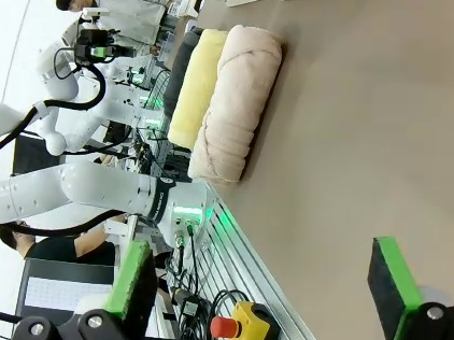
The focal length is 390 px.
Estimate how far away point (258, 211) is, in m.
0.464
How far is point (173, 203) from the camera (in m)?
0.996
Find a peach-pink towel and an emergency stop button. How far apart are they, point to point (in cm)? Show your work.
Peach-pink towel: at (238, 102), depth ≈ 48.6 cm
Emergency stop button: at (235, 326), depth ≈ 60.1 cm
Difference across the image ≈ 35.5 cm
Depth difference = 60.1 − 48.6 = 11.5 cm
Total distance = √(difference across the image² + depth difference²) = √(35.5² + 11.5²) = 37.3 cm
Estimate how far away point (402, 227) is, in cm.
26.3
